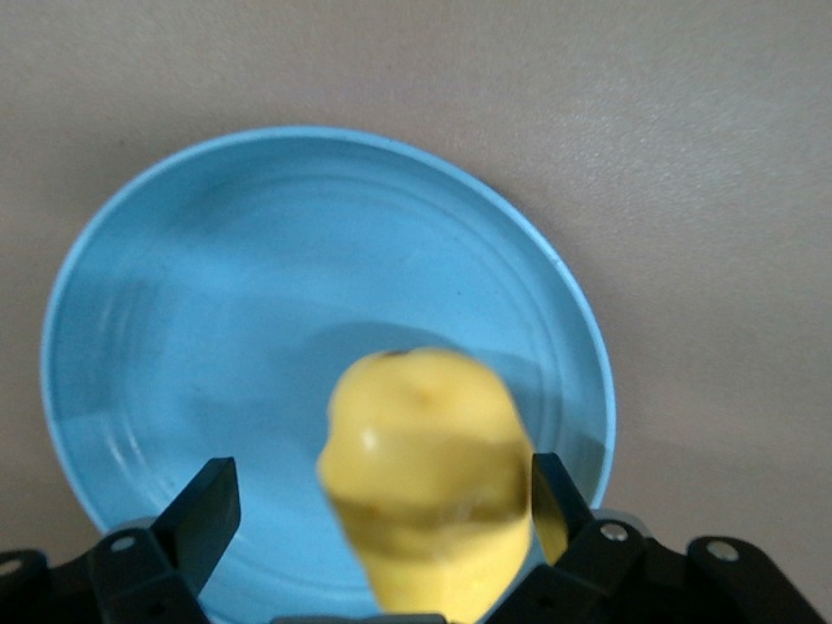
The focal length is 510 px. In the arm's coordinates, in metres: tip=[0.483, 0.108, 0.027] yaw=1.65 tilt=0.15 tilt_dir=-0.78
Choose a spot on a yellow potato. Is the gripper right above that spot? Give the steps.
Yellow potato: pixel (425, 460)
Where the gripper would land: (386, 497)
Error right in the image ~ 0.013 m
Error up in the image ~ 0.017 m
Image right, in the arm's axes = (cos(yaw), sin(yaw)) = (cos(1.65), sin(1.65)) = (-0.079, 0.997)
Image up, in the arm's axes = (-sin(yaw), cos(yaw)) = (-0.997, -0.079)
Move = error right * image right + error up * image up = 0.013 * (-0.079, 0.997) + 0.017 * (-0.997, -0.079) = (-0.018, 0.012) m
Target = tip + move = (0.483, 0.108) + (-0.018, 0.012) = (0.465, 0.120) m
Length of the move = sqrt((-0.018)**2 + 0.012**2) = 0.022 m
Lined up (within 0.02 m)? 0.022 >= 0.02, so no
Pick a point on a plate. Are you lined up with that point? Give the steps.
Plate: pixel (269, 256)
Where the gripper would land: (386, 497)
Error right in the image ~ -0.044 m
Error up in the image ~ 0.076 m
Image right, in the arm's axes = (cos(yaw), sin(yaw)) = (cos(1.65), sin(1.65)) = (-0.079, 0.997)
Image up, in the arm's axes = (-sin(yaw), cos(yaw)) = (-0.997, -0.079)
Move = error right * image right + error up * image up = -0.044 * (-0.079, 0.997) + 0.076 * (-0.997, -0.079) = (-0.072, -0.050) m
Target = tip + move = (0.483, 0.108) + (-0.072, -0.050) = (0.411, 0.058) m
Length of the move = sqrt((-0.072)**2 + (-0.050)**2) = 0.088 m
Lined up (within 0.02 m)? 0.088 >= 0.02, so no
